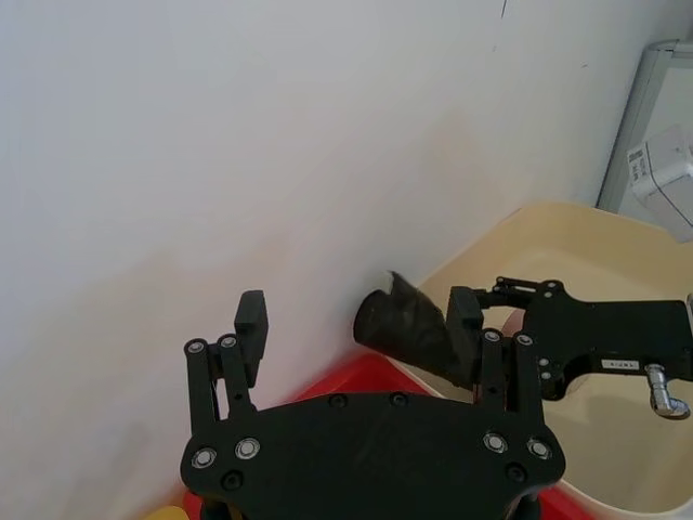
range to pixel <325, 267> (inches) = 12.6
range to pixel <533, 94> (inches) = 17.7
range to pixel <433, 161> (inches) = 14.7
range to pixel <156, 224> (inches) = 8.4
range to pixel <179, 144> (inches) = 8.3
